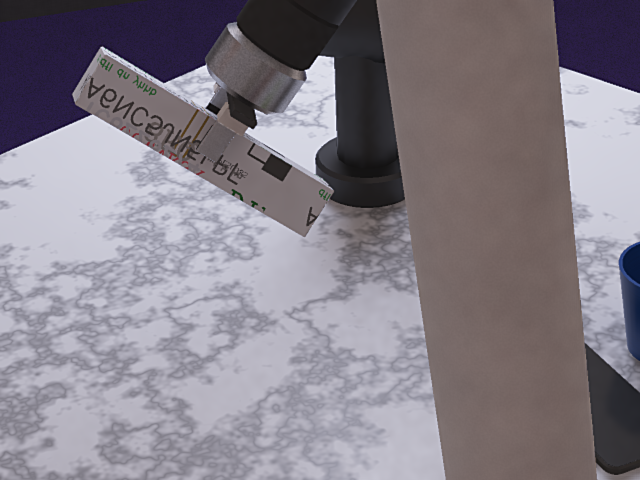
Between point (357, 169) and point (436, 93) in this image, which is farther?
point (357, 169)

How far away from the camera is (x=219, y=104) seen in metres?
1.068

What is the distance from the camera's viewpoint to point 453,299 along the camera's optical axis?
1.923 feet

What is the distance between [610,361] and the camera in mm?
1215

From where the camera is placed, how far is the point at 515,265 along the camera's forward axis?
1.878 feet

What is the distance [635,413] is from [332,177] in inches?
17.06

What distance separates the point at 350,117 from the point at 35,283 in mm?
349

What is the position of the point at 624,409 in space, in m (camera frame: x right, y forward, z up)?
(0.245, 1.147, -0.137)

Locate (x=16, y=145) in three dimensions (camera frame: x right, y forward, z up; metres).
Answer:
(-0.770, 3.614, 0.240)

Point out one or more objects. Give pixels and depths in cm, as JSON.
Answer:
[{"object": "box", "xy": [185, 131], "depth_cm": 102.8}]

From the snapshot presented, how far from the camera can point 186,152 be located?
1.032m

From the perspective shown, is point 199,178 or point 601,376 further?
point 199,178

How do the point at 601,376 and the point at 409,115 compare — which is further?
the point at 601,376

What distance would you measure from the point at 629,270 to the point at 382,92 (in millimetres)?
325

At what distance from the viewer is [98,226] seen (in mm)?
1434

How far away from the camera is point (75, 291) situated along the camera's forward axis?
133.5 cm

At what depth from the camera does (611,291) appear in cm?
130.4

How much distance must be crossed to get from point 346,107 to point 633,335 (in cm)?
38.4
